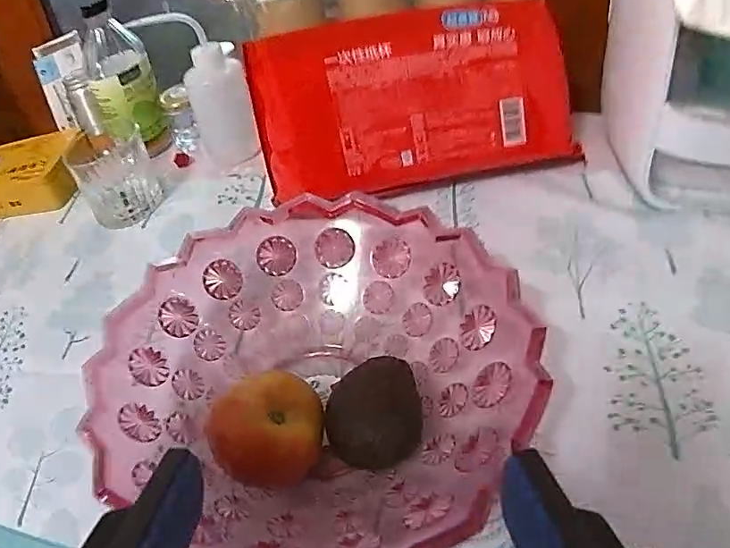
Is the apple too wide to fit in a gripper that opens to 30 mm? (yes/no)
yes
Is the avocado too big across to fit between gripper fingers set to 30 mm? (yes/no)
yes
Please state how far the avocado @ (372, 414) has to travel left/right, up/down and forward/back, in directions relative to the camera, to get to the apple @ (267, 422). Use mm. Use signs: + is left and up and forward.
[58, -4, -3]
Picture-wise, is the pink plate @ (312, 289) up or down from the apple?
up
